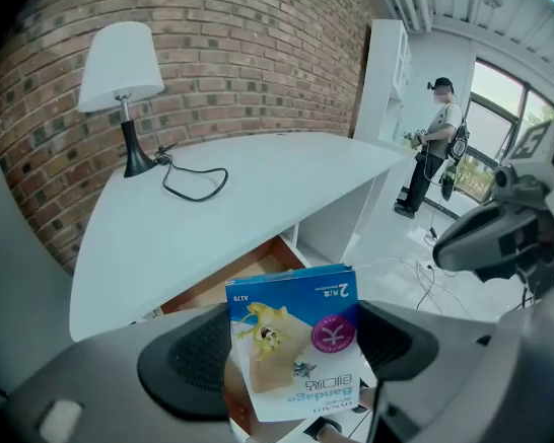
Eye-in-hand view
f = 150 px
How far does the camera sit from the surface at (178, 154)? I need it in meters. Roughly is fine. Approximately 0.44 meters.
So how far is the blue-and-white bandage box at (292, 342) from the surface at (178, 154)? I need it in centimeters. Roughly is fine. Roughly 57 centimeters.
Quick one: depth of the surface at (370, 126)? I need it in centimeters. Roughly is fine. The camera is 113 centimeters from the surface at (370, 126).
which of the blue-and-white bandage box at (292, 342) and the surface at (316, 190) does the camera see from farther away The surface at (316, 190).
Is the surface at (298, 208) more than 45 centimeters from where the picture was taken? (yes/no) no
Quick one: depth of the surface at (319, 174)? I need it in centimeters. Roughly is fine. 30 centimeters.
